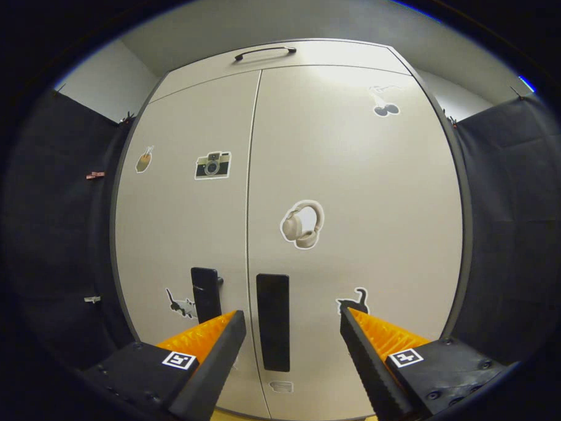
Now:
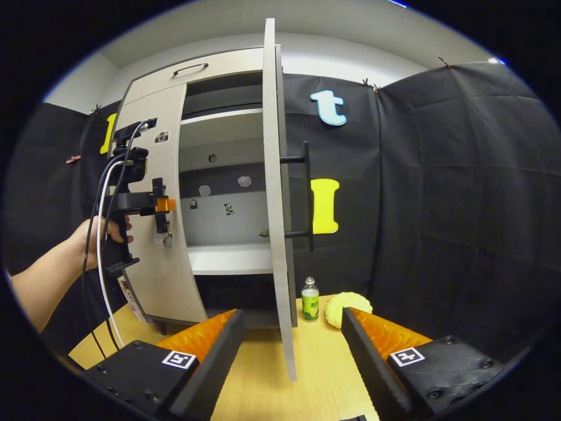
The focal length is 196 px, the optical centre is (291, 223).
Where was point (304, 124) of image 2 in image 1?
hidden
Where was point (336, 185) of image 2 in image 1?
hidden
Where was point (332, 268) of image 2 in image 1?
hidden
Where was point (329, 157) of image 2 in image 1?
hidden
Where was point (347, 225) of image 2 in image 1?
hidden
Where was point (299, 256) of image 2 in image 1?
hidden
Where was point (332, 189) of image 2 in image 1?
hidden
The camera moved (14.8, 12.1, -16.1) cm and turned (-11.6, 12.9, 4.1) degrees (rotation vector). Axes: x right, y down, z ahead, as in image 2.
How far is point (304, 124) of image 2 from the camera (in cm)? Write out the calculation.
In image 1: hidden, so can't triangulate
Depth by eye ≈ 76.4 cm
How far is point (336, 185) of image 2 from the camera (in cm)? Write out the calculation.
In image 1: hidden, so can't triangulate
Depth by eye ≈ 82.5 cm
